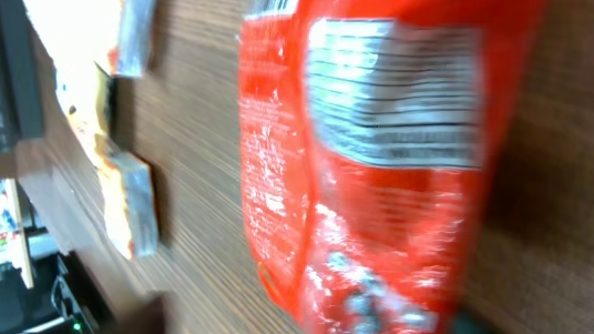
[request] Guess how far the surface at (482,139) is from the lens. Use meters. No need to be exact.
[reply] About 0.08 meters.
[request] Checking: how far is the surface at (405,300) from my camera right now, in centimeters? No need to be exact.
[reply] Close to 9 centimeters.
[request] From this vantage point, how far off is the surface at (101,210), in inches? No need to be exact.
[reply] Approximately 15 inches.
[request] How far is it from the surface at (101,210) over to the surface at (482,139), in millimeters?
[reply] Around 405 millimeters, point to point.
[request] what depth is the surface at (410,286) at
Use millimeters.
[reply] Looks like 90 millimeters.
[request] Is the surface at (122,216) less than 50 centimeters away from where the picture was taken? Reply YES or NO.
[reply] YES
